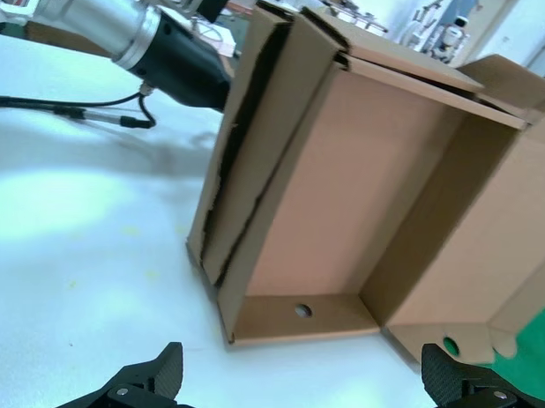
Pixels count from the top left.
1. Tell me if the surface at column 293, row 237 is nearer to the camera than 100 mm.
No.
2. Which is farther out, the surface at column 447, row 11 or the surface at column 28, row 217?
The surface at column 447, row 11 is farther.
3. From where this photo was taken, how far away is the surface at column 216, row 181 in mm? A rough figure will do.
About 270 mm from the camera.
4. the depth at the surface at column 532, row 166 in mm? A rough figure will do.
It's 287 mm away.
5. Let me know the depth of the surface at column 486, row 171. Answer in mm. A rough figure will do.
Roughly 278 mm from the viewpoint.
